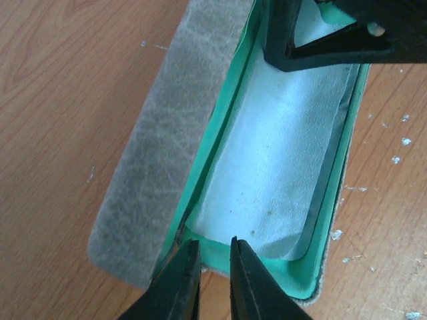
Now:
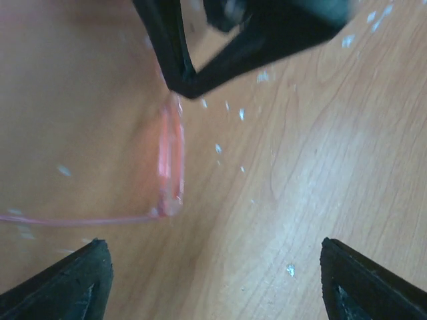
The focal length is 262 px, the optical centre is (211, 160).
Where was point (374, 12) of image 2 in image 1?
out of view
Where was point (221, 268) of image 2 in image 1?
out of view
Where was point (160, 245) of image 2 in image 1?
out of view
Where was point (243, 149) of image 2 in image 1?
out of view
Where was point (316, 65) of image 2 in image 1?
out of view
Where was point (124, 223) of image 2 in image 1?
out of view
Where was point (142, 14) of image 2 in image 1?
moved
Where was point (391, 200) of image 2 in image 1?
out of view
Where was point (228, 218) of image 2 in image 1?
out of view
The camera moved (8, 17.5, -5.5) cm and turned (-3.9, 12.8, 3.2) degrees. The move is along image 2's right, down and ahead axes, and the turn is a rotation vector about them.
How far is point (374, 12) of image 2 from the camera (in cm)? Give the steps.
In image 1: out of view, so can't triangulate
Depth ≈ 21.6 cm
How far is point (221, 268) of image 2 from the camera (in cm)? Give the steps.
In image 1: out of view, so can't triangulate
Depth ≈ 16.1 cm
